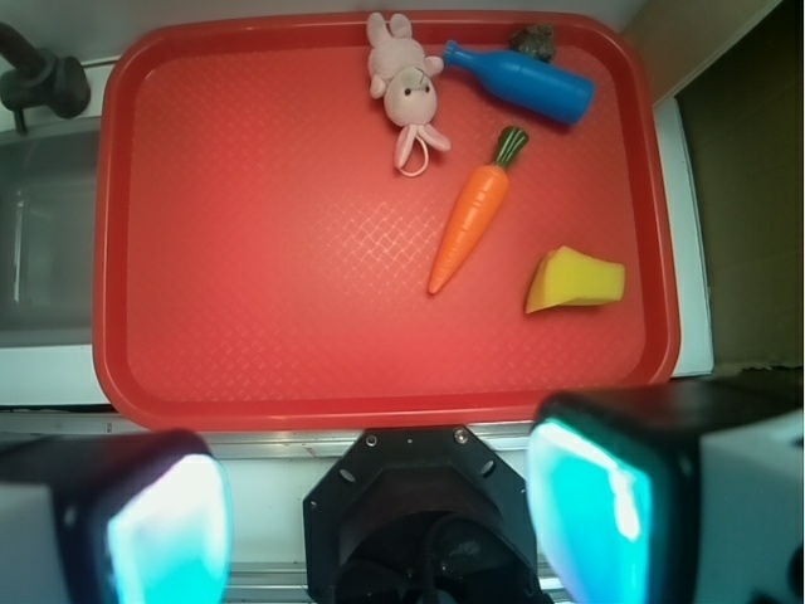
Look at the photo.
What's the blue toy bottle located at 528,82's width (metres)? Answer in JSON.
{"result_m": 0.030}
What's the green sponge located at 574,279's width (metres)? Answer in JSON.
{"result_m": 0.038}
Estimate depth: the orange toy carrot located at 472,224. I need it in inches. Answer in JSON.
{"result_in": 10.5}
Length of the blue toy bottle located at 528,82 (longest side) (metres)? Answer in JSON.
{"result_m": 0.104}
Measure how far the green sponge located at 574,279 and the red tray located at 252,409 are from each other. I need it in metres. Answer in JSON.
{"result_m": 0.223}
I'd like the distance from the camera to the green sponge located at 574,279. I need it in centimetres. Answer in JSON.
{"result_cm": 25.6}
